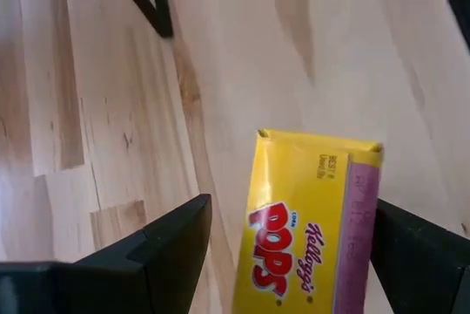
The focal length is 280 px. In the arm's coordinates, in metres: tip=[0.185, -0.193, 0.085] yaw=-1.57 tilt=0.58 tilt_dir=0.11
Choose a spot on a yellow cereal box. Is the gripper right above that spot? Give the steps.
Yellow cereal box: at (309, 228)
Spot straight below the gripper: (289, 208)
Offset right in the picture ≈ 0.006 m
Offset up in the picture ≈ -0.007 m
Picture right, in the arm's axes = (cos(yaw), sin(yaw)) = (cos(-1.57), sin(-1.57)) = (0.001, -1.000)
Picture up, in the arm's axes = (-sin(yaw), cos(yaw)) = (1.000, 0.001)
Move = offset right × picture right + offset up × picture up = 0.006 × (0.001, -1.000) + (-0.007) × (1.000, 0.001) = (-0.007, -0.006) m
Goal = tip + move = (0.185, -0.193) + (-0.007, -0.006) = (0.178, -0.199) m
Distance to move = √((-0.007)² + (-0.006)²) = 0.009 m
Lined up (within 0.02 m)? 0.009 < 0.02, so yes
